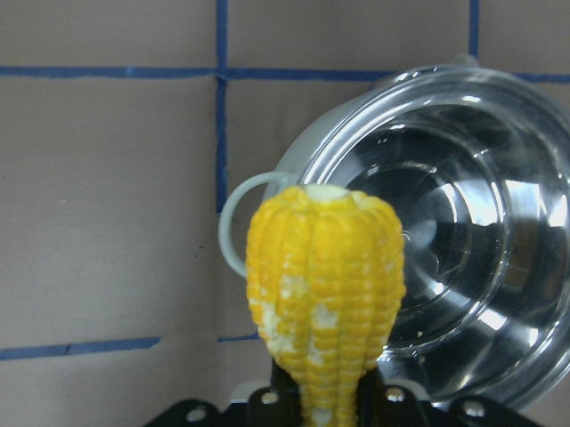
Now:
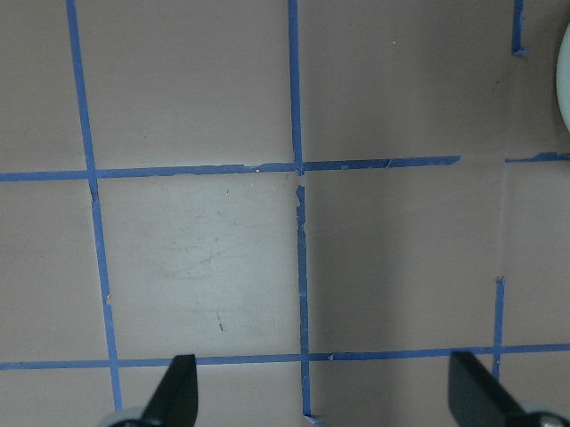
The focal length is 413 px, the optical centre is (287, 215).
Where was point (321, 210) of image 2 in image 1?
out of view
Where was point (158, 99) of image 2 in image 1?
out of view
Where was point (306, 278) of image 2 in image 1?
out of view
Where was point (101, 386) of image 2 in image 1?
out of view
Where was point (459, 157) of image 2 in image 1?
[162, 336]
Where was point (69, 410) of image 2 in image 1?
out of view
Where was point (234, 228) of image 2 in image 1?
out of view
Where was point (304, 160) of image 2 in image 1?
out of view
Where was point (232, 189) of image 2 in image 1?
out of view
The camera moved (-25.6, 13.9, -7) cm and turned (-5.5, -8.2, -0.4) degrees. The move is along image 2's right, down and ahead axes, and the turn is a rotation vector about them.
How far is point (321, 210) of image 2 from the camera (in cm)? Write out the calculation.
Same point in image 1: out of view, so can't triangulate
Depth by eye: about 48.3 cm
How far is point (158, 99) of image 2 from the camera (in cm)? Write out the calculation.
Same point in image 1: out of view, so can't triangulate
Depth by eye: about 46.0 cm
